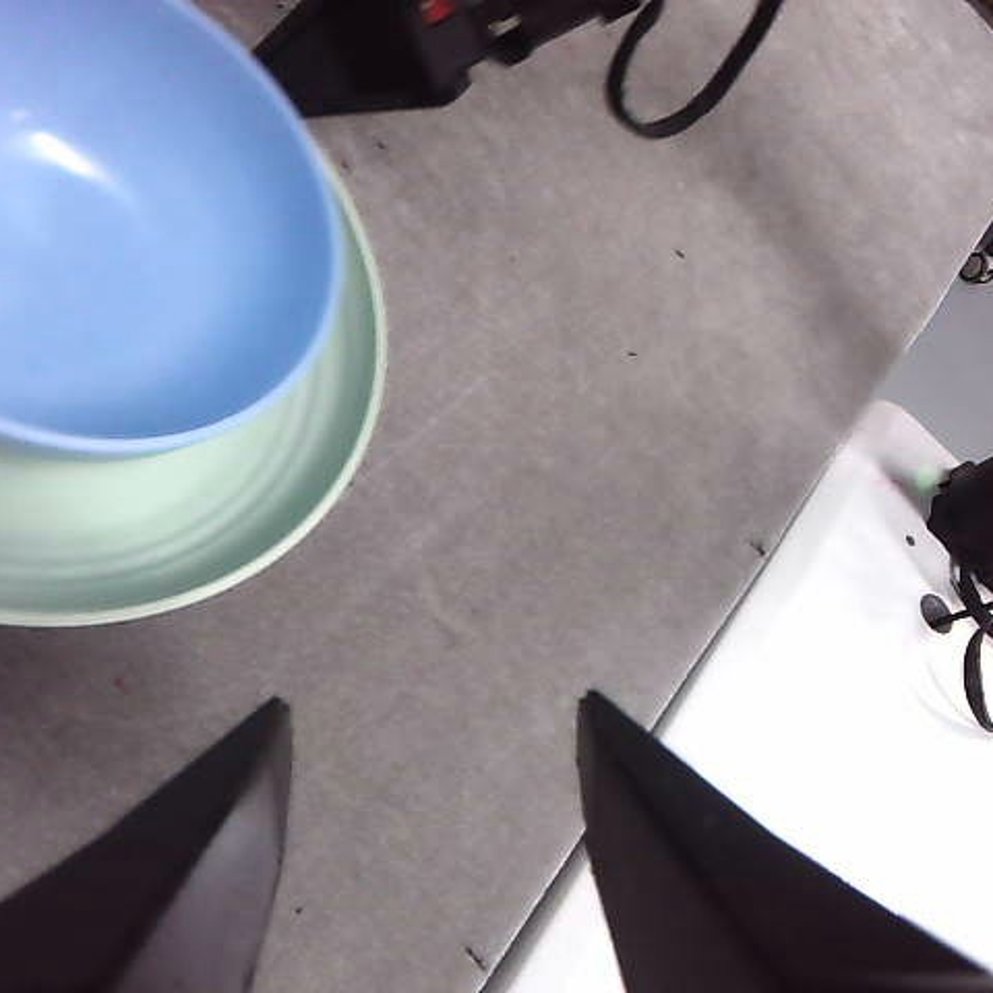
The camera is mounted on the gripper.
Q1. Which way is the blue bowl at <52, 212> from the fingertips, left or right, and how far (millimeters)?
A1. left 116

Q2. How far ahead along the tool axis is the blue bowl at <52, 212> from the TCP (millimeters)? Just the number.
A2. 188

